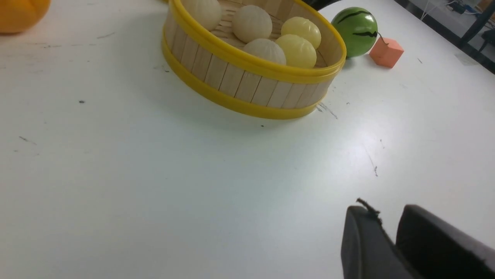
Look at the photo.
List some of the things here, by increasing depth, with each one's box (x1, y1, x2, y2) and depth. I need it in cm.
1. yellow wooden basket: [162, 0, 346, 119]; 35.4 cm
2. beige ball: [243, 38, 286, 65]; 37.2 cm
3. pale yellow ball: [276, 34, 317, 69]; 41.0 cm
4. beige ball: [232, 5, 273, 43]; 42.0 cm
5. green striped watermelon: [331, 7, 378, 58]; 52.8 cm
6. orange cube: [369, 37, 404, 68]; 59.5 cm

